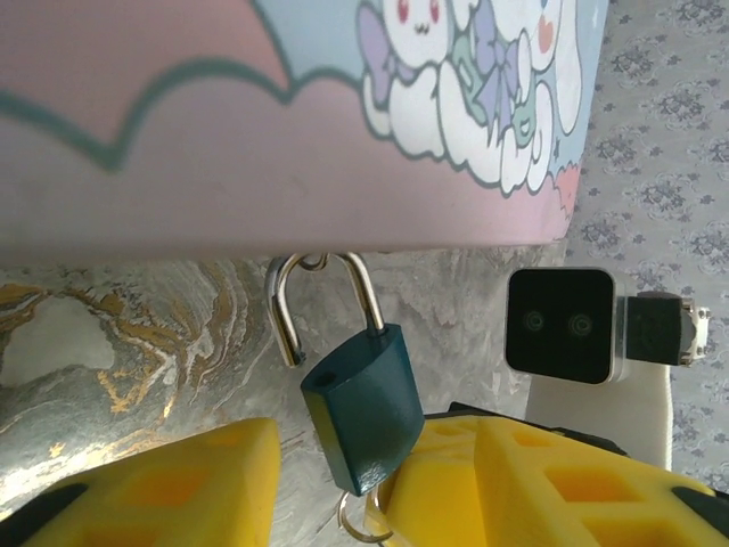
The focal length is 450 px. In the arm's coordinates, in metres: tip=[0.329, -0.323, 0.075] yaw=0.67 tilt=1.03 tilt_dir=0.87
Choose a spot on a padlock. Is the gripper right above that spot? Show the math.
Padlock: at (360, 393)
Going straight down, the gripper lands at: (195, 372)
Offset right in the image ~ -0.007 m, ignoring height (the point only appears right of the landing spot because of the viewpoint)
Offset up in the image ~ 0.014 m, ignoring height (the point only appears below the landing spot because of the viewpoint)
Image right, in the arm's axes = (cos(yaw), sin(yaw)) = (cos(0.67), sin(0.67)) = (0.784, 0.621)
Image up, in the arm's axes = (-sin(yaw), cos(yaw)) = (-0.621, 0.784)
Move = offset right * image right + offset up * image up = -0.007 * (0.784, 0.621) + 0.014 * (-0.621, 0.784) = (-0.014, 0.007) m
Target = tip + move = (0.329, -0.323) + (-0.014, 0.007) = (0.315, -0.316) m
Distance to move = sqrt((-0.014)**2 + 0.007**2) = 0.016 m
Lined up (within 0.02 m)? 0.016 < 0.02, so yes
